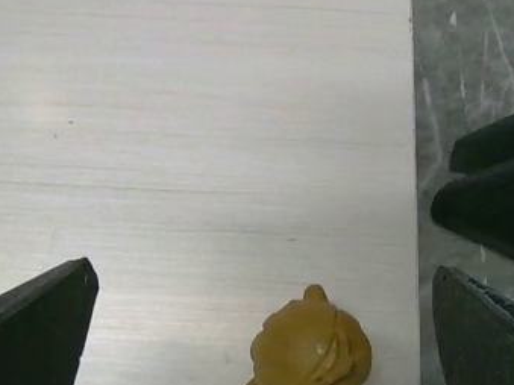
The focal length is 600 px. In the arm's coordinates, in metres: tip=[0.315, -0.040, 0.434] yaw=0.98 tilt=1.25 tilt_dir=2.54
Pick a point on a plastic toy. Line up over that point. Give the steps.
Plastic toy: pixel (311, 349)
Spot straight below the gripper: (259, 325)
Gap right in the image ≈ 0.015 m
Gap up in the image ≈ -0.015 m
Image right, in the arm's axes = (cos(yaw), sin(yaw)) = (cos(0.98), sin(0.98)) = (0.557, 0.830)
Image up, in the arm's axes = (-sin(yaw), cos(yaw)) = (-0.830, 0.557)
Move = gap right × image right + gap up × image up = 0.015 × (0.557, 0.830) + (-0.015) × (-0.830, 0.557) = (0.021, 0.004) m
Goal = tip + move = (0.315, -0.040) + (0.021, 0.004) = (0.336, -0.036) m
Length of the move = √(0.021² + 0.004²) = 0.021 m
Lined up already (within 0.02 m)? 0.021 ≥ 0.02, so no
